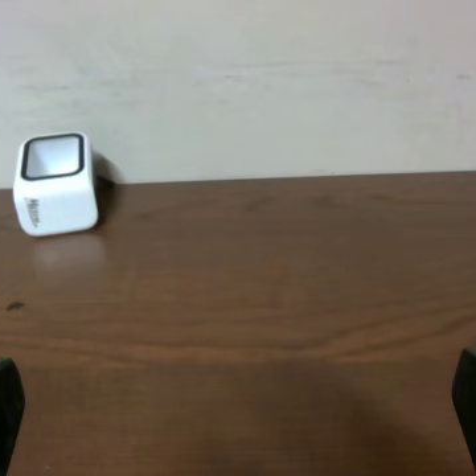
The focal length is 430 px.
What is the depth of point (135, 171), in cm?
60.5
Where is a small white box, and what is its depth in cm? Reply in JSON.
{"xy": [53, 180], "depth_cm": 47.1}
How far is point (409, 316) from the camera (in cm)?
35.0
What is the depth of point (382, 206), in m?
0.516
